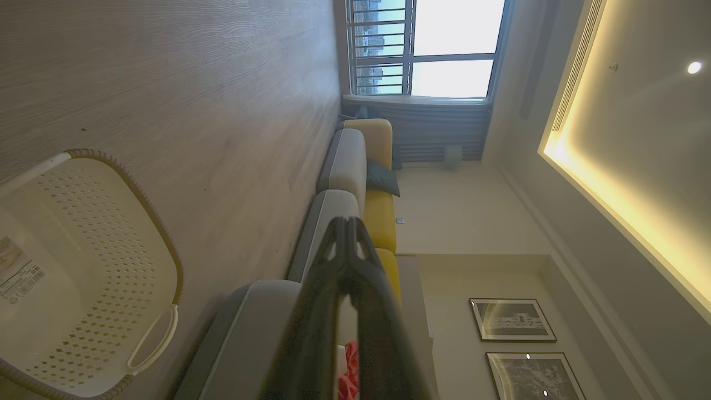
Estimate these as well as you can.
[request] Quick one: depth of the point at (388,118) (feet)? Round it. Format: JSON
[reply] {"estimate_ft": 13}
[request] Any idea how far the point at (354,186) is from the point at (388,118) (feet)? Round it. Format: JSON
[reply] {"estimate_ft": 7}
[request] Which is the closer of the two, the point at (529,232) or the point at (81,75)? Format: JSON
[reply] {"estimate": "point at (81,75)"}
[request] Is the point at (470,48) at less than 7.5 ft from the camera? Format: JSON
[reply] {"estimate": false}
